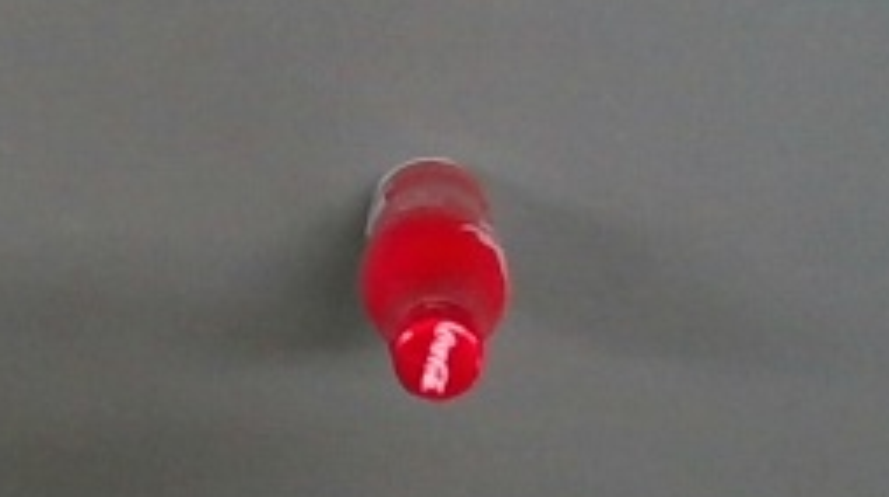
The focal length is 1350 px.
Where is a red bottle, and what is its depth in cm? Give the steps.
Position in the image: (432, 281)
Endpoints: (363, 297), (506, 261)
Apparent span = √((506 − 363)² + (297 − 261)²) = 147 px
Actual span ≈ 5.1 cm
Distance from the camera = focal length × actual span ÷ apparent span = 1350 × 5.1 ÷ 147 = 46.8 cm
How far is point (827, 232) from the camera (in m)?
0.58
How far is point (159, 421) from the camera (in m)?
0.62
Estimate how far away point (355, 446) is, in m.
0.61
